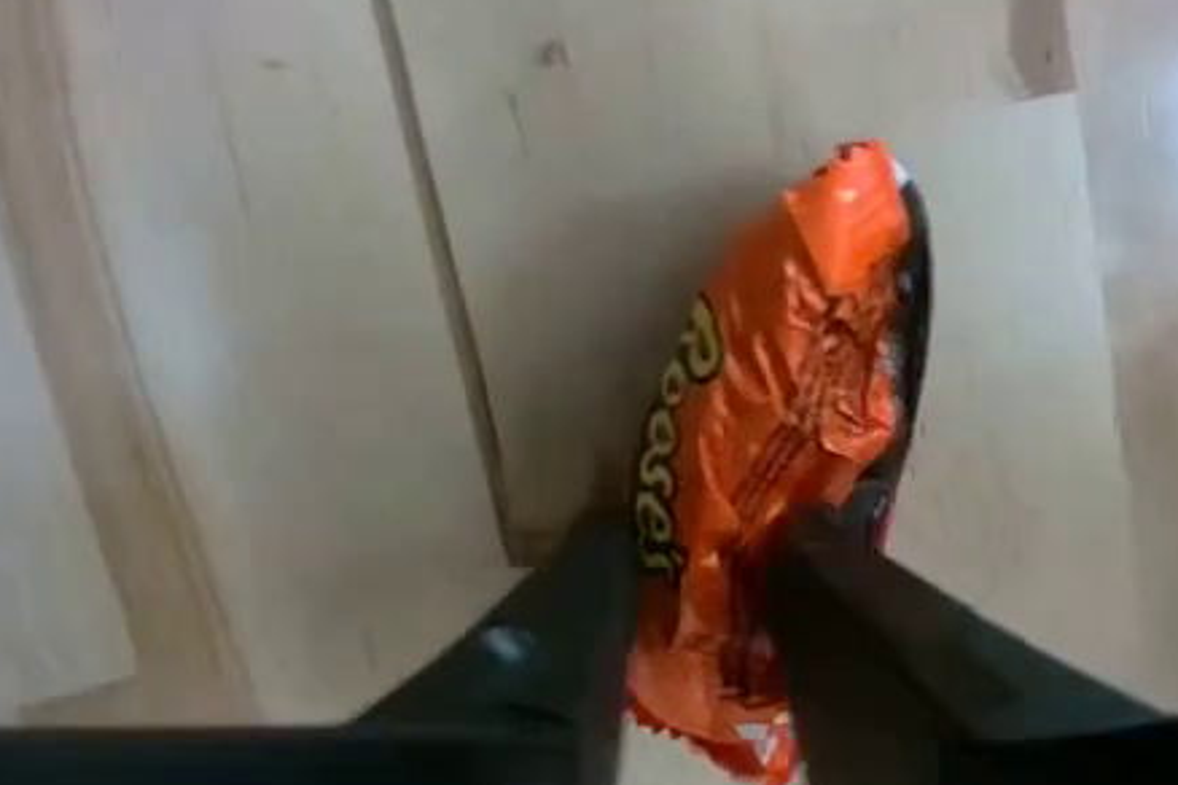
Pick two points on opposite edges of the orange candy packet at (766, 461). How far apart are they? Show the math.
Real span ≈ 6.7 cm
Opposite edges: (675, 733), (874, 142)
Span in pixels = √((874 − 675)² + (733 − 142)²) = 624 px
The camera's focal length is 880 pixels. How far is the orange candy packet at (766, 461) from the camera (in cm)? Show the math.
Depth = focal length × real span / span in pixels = 880 × 6.7 / 624 = 9.4 cm
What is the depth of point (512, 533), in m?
0.106
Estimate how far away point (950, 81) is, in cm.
11.2
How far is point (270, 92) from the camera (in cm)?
9.5
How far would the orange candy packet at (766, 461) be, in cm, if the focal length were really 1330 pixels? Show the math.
Depth = focal length × real span / span in pixels = 1330 × 6.7 / 624 = 14.3 cm
